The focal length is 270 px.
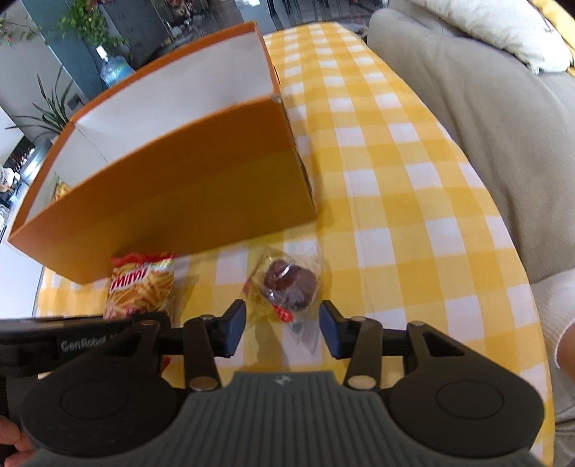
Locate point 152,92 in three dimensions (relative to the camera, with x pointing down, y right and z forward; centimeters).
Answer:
(-19.3, -17.0, 27.7)

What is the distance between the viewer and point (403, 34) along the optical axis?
45.5 centimetres

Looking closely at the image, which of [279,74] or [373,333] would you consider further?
[279,74]

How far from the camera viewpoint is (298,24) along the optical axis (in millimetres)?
1666

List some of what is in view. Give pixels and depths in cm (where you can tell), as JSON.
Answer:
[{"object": "clear-wrapped dark round cake", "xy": [287, 283]}, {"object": "Mimi bag", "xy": [140, 287], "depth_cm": 17.4}]

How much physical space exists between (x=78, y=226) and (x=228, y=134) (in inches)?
5.66

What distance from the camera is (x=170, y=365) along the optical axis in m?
0.18

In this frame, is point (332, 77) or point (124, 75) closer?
point (332, 77)

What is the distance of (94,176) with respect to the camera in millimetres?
135

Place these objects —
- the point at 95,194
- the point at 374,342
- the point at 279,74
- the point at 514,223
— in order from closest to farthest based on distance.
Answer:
1. the point at 374,342
2. the point at 95,194
3. the point at 514,223
4. the point at 279,74

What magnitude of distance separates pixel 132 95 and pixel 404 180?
33.7cm

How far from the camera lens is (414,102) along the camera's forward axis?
0.845ft

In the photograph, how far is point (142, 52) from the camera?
1979 millimetres

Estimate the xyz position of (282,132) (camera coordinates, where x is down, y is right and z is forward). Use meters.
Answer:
(-0.059, -0.001, 0.138)

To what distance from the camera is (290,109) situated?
29.7 cm

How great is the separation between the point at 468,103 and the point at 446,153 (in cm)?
23.9

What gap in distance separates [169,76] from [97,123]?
13.2cm

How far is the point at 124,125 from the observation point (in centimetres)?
30.7
